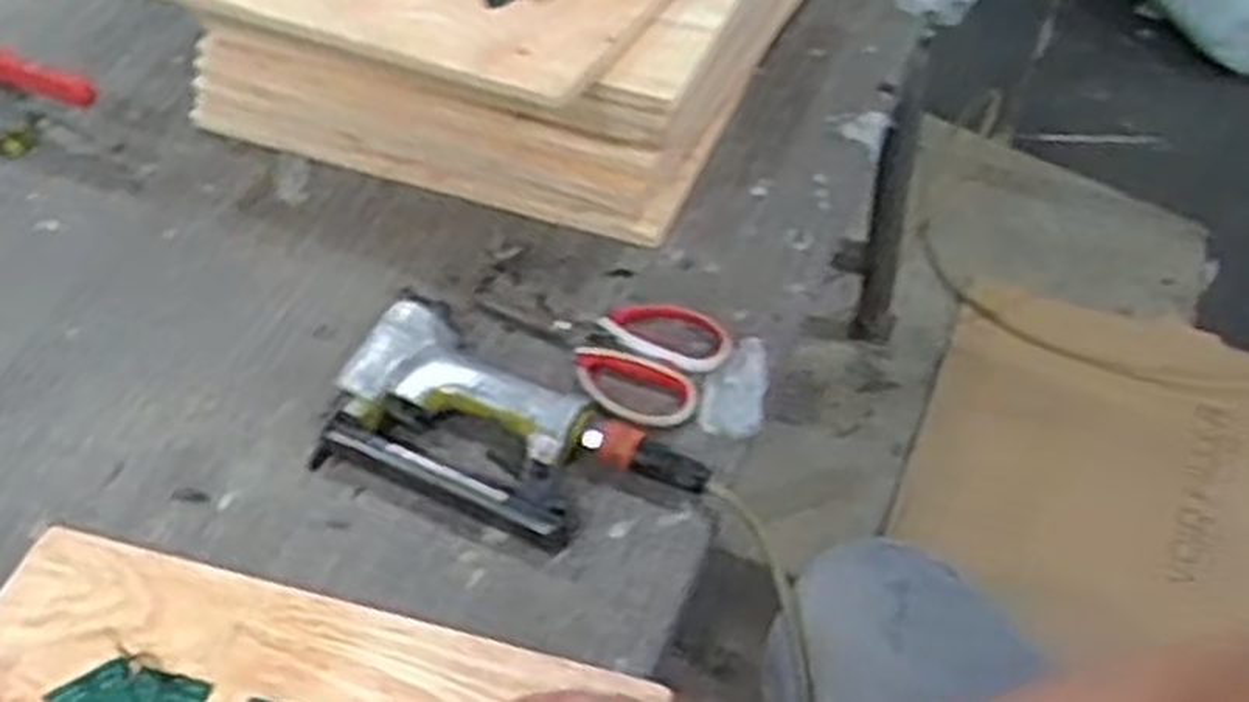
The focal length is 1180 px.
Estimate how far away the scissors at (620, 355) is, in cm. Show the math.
Opposite edges: (484, 312), (717, 322)
Physical span across the line of sight ≈ 16.6 cm
Span in pixels = √((717 − 484)² + (322 − 312)²) = 233 px
Distance from the camera = focal length × physical span ÷ span in pixels = 1180 × 16.6 ÷ 233 = 84.1 cm
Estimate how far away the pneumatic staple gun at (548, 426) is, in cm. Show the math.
Opposite edges: (340, 370), (701, 492)
Physical span across the line of sight ≈ 25.1 cm
Span in pixels = √((701 − 340)² + (492 − 370)²) = 381 px
Distance from the camera = focal length × physical span ÷ span in pixels = 1180 × 25.1 ÷ 381 = 77.7 cm
